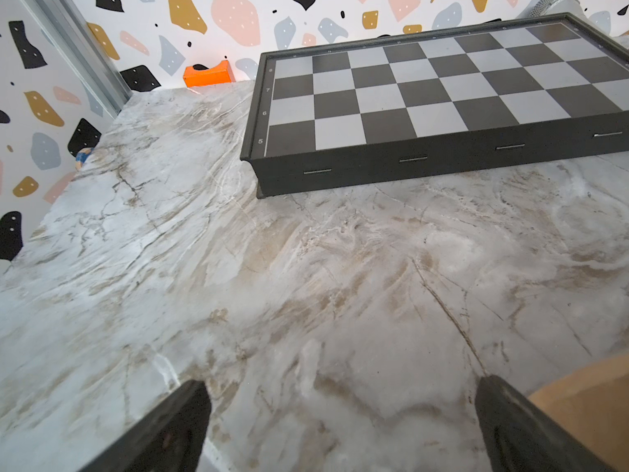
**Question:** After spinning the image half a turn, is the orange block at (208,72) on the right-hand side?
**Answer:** Yes

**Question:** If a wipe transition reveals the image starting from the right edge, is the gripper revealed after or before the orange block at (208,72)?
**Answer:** Before

